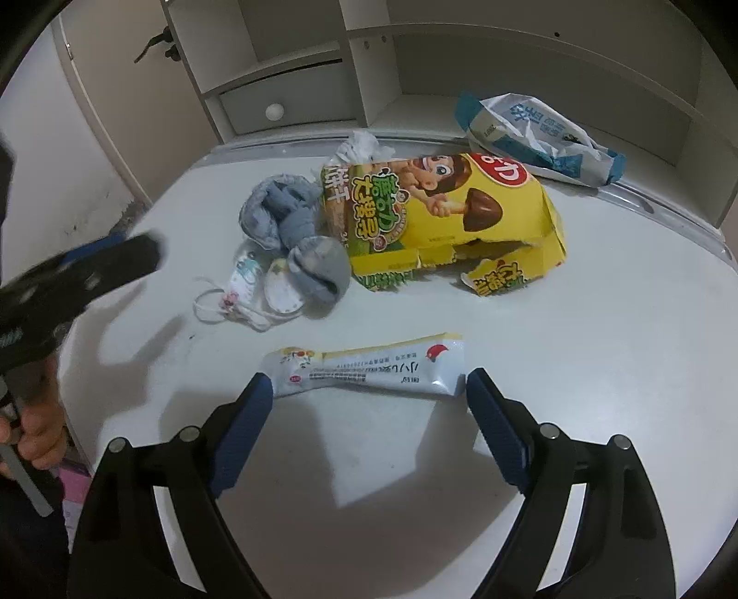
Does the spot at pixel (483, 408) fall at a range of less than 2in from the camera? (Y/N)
N
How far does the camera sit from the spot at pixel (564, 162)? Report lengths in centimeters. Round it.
17cm
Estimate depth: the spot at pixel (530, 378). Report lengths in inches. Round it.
5in
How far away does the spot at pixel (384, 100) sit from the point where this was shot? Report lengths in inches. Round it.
12in
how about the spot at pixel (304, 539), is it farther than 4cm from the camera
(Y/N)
Y
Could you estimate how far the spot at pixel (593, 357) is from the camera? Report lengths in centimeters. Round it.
11cm
